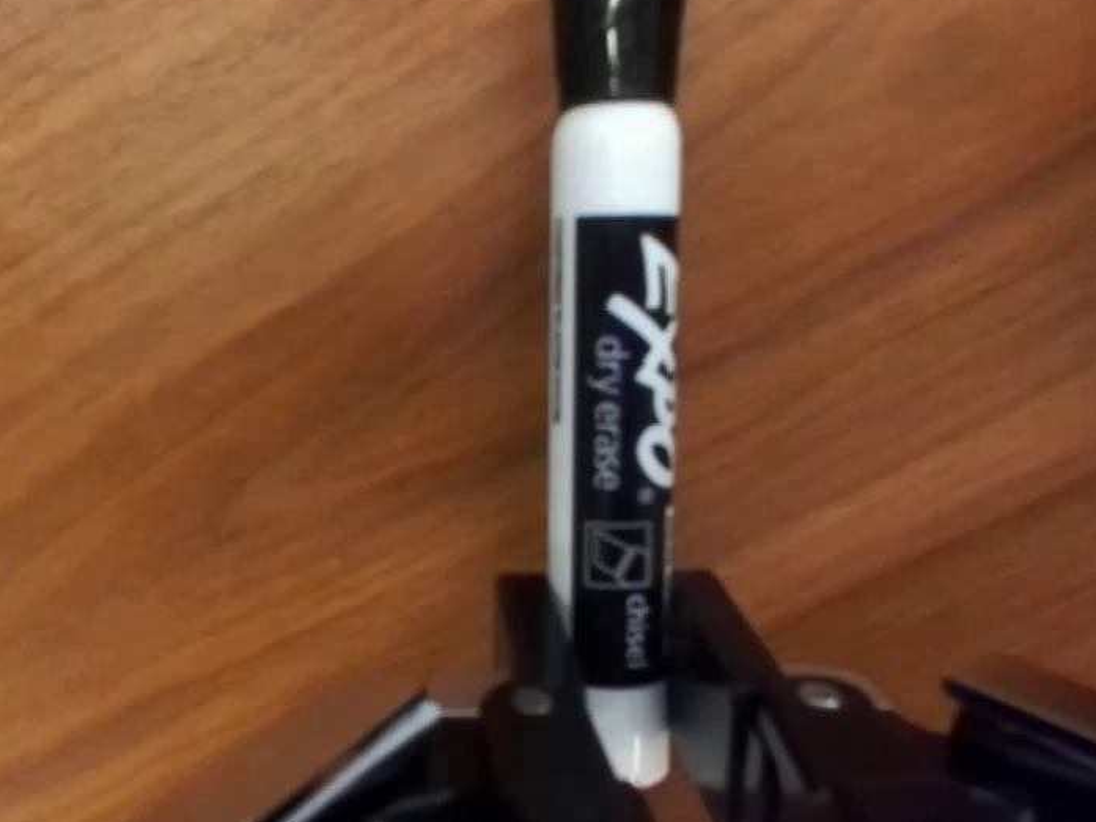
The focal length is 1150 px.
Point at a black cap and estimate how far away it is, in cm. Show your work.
Pixel: (620, 22)
Edges: (552, 31), (681, 31)
Apparent span = 681 - 552 = 129 px
True span ≈ 1.6 cm
Distance from the camera = focal length · true span / apparent span = 1150 · 1.6 / 129 = 14.3 cm
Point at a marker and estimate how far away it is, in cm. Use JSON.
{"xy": [615, 370], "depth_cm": 14.6}
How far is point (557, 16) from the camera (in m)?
0.142
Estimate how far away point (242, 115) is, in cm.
18.6
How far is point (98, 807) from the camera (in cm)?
22.4
